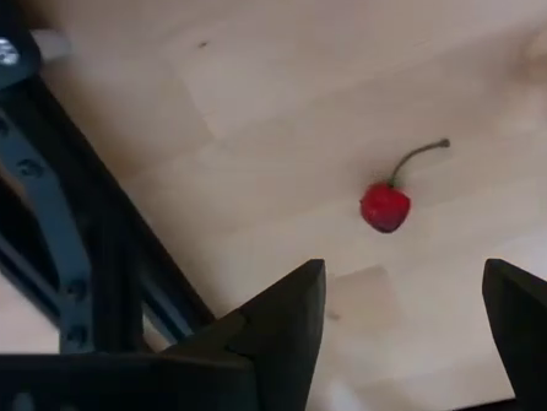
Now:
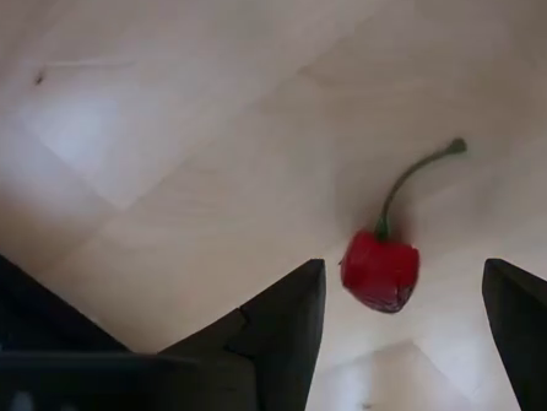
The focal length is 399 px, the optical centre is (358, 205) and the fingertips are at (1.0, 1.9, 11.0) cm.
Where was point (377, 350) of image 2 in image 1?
[357, 271]
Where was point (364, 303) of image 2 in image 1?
[372, 225]
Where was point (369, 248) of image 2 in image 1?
[381, 193]
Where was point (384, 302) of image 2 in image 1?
[386, 224]
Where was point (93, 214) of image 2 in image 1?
[194, 139]
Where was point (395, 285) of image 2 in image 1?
[396, 215]
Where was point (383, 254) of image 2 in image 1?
[389, 198]
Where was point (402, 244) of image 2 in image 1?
[401, 193]
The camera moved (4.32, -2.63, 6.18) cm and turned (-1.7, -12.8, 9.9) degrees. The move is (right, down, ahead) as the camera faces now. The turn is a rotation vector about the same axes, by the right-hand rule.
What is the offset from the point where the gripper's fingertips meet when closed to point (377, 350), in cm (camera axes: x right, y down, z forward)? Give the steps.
In image 1: (357, 271)
Lens distortion: small
Without the rotation = (357, 271) rotated by (1.7, 12.8, -9.9) degrees = (458, 252)
Shift in y = 252 - 350 = -98 px
Pixels from centre = 252 - 205 = 47 px
Depth = (focal length * move down - pixels from centre * move ahead) / shift = (399 * (-2.63) - 47 * 6.18) / (-98) = (-1049.37 - 290.46) / (-98) = -1339.83 / (-98) = 13.7 cm
Right of the camera = (x - centre x) * depth / focal length = (377 - 358) * 13.7 / 399 = 0.7 cm
Down from the camera = (y - centre y) * depth / focal length = (350 - 205) * 13.7 / 399 = 5.0 cm
Offset = (right, down, depth) - fingertips = (0.7, 5.0, 13.7) - (1.0, 1.9, 11.0) = (-0.3, 3.1, 2.7) cm
Between the fingers? no
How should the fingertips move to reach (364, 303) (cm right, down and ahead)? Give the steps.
In image 1: (372, 225)
Lens distortion: small
Without the rotation = (372, 225) rotated by (1.7, 12.8, -9.9) degrees = (465, 203)
Shift in x = 465 - 364 = 101 px
Pixels from centre = 465 - 358 = 107 px
Depth = (focal length * move right - pixels from centre * move ahead) / shift = (399 * 4.32 - 107 * 6.18) / 101 = (1723.68 - 661.26) / 101 = 1062.42 / 101 = 10.5 cm
Right of the camera = (x - centre x) * depth / focal length = (364 - 358) * 10.5 / 399 = 0.2 cm
Down from the camera = (y - centre y) * depth / focal length = (303 - 205) * 10.5 / 399 = 2.6 cm
Offset = (right, down, depth) - fingertips = (0.2, 2.6, 10.5) - (1.0, 1.9, 11.0) = (-0.8, 0.7, -0.5) cm
Between the fingers? yes
